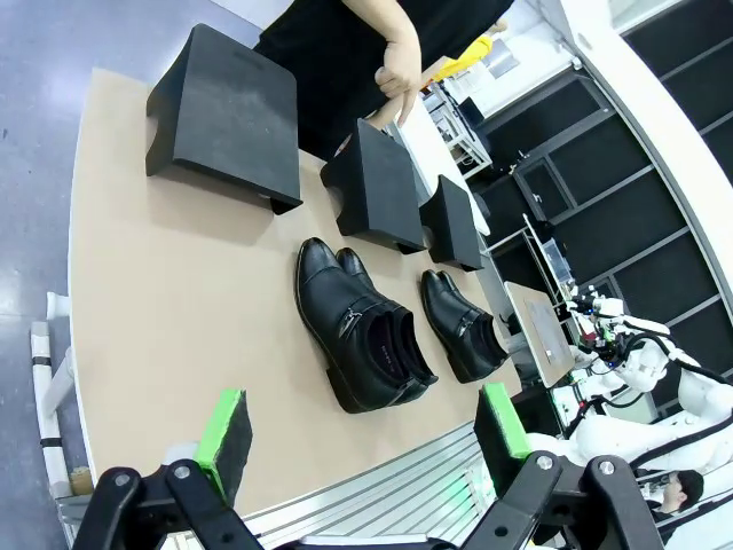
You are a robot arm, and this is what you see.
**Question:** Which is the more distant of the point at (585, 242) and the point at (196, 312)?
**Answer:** point at (585, 242)

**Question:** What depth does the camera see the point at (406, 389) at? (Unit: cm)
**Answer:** 54.3

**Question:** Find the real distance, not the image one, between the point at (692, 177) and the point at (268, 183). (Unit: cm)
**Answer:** 457.8

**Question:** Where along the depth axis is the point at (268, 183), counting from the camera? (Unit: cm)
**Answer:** 54.1

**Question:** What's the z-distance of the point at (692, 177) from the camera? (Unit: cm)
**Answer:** 328.1

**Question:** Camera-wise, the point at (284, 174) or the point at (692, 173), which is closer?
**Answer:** point at (284, 174)

